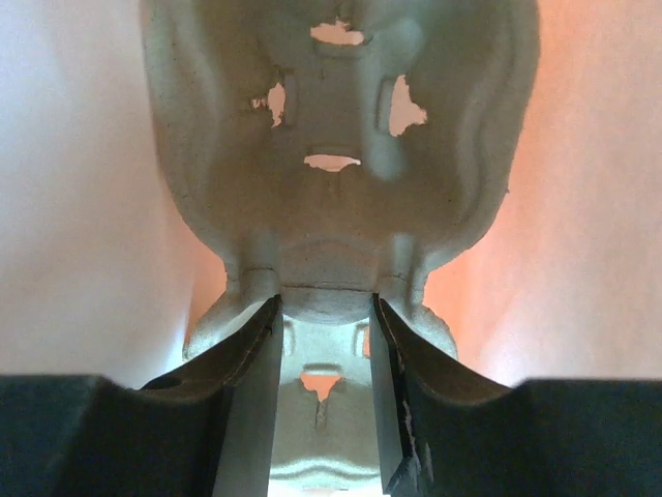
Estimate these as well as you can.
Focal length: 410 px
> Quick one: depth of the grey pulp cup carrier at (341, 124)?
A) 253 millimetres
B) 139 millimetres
B)
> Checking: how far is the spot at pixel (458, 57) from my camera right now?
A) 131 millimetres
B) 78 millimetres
A)
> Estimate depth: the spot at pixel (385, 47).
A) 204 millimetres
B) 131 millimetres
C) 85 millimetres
B)
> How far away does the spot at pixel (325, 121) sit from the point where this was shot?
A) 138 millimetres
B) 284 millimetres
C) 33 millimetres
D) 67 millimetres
A)
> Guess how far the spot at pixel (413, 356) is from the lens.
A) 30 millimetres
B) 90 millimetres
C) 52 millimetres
B)
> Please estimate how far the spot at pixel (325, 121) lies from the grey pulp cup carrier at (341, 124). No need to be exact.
6 millimetres
